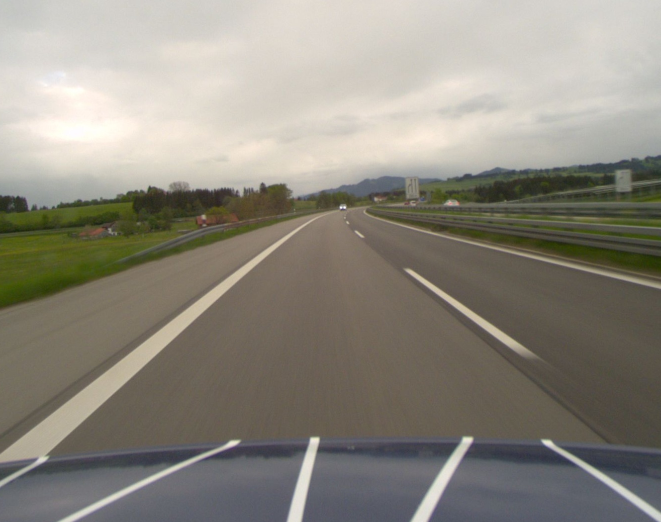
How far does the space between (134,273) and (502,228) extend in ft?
41.3

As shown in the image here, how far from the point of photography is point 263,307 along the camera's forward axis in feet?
24.9

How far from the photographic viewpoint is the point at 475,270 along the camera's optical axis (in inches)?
433

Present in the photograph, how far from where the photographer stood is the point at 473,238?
62.7 feet

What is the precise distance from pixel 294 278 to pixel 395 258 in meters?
4.04

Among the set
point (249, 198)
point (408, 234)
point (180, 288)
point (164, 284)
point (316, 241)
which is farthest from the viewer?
point (249, 198)

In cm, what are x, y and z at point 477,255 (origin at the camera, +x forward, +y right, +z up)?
(1391, 440, 19)

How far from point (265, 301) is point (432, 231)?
18819 millimetres

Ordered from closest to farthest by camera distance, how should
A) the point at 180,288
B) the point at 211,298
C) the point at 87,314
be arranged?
the point at 87,314 < the point at 211,298 < the point at 180,288

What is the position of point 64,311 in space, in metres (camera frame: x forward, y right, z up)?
(7.63, -4.49, -0.84)

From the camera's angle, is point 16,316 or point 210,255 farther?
point 210,255

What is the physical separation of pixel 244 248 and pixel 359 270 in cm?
868

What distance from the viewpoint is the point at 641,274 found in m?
9.25

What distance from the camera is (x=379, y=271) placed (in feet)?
36.1

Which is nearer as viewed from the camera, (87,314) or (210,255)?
(87,314)

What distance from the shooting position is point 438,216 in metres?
29.6

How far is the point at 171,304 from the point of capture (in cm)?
795

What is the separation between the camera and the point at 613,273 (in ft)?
32.5

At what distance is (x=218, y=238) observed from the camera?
22.9 m

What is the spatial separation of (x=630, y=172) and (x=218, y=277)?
43.5 m

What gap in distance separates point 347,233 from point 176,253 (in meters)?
10.8

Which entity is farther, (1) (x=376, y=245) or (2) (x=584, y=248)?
(1) (x=376, y=245)

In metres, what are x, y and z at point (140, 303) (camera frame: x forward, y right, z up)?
(8.14, -3.43, -0.74)
